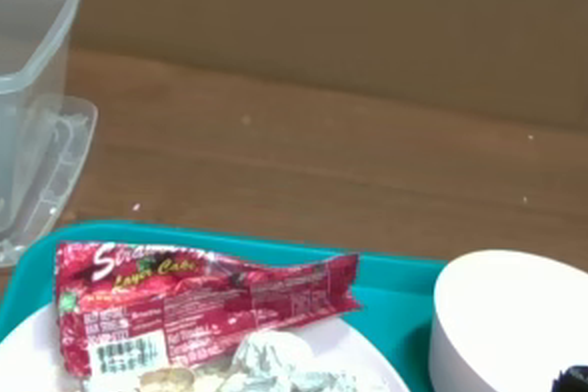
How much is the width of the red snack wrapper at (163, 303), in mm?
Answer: Around 47 millimetres across.
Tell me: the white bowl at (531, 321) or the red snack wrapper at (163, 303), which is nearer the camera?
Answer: Should be the red snack wrapper.
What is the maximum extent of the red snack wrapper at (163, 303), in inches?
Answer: Around 5.3 inches, longest side.
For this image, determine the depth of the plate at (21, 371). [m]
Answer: It's 0.273 metres away.
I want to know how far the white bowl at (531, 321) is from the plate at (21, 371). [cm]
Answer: I get 26.1 centimetres.
